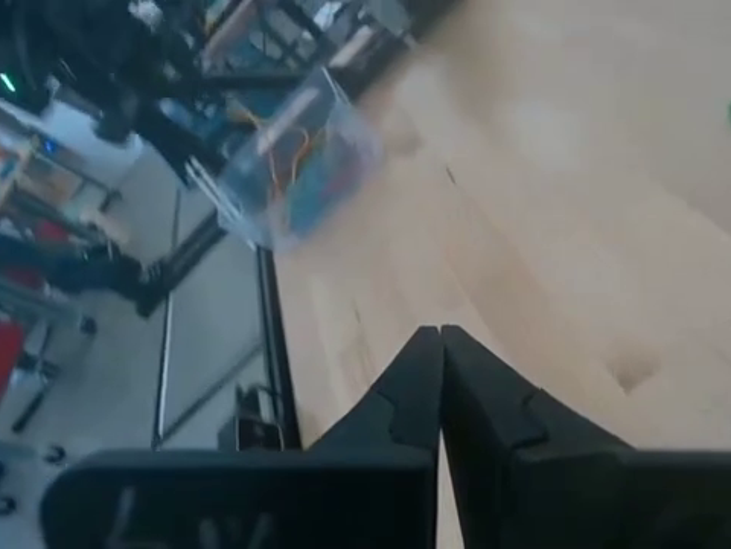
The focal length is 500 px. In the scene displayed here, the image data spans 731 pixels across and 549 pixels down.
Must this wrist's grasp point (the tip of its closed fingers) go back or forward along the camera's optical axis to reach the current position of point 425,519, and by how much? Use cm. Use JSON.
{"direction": "back", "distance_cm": 7.4}

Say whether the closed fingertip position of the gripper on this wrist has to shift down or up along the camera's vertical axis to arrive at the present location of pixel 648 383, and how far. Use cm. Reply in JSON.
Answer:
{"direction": "down", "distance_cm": 3.8}

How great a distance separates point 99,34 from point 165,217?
373.3 centimetres

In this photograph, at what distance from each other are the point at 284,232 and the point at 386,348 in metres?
0.251

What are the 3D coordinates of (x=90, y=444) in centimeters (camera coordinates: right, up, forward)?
(-148.7, -92.2, 275.5)

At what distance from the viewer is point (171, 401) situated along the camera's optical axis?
7.961ft

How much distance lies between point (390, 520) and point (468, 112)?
0.489m

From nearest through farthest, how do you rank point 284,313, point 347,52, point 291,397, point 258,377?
point 291,397, point 258,377, point 284,313, point 347,52

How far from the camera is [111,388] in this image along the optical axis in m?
2.976

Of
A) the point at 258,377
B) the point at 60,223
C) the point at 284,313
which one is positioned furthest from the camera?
the point at 60,223

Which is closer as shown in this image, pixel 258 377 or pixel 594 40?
pixel 594 40

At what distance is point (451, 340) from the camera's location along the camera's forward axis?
0.318ft

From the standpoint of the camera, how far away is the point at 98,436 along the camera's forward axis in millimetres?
2750

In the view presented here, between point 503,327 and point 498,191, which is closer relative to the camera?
point 503,327

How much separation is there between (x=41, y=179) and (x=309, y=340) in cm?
510.1

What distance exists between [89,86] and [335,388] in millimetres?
467

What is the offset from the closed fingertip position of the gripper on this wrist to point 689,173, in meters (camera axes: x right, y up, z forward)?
(0.179, 0.079, 0.179)

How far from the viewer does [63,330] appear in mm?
4363

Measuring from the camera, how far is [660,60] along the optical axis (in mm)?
345

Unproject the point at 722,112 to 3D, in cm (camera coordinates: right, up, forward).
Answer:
(22.0, 10.0, 29.1)

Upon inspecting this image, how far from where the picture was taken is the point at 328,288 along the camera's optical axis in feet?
1.643

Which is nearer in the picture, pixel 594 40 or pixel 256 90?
pixel 594 40

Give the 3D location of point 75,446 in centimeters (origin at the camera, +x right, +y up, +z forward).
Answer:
(-165.0, -97.7, 289.8)

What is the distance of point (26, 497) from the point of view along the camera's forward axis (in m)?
2.790

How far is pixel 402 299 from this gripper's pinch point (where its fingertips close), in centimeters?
30.6

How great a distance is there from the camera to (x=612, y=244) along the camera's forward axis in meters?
0.301

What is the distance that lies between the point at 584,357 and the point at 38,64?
0.545 metres
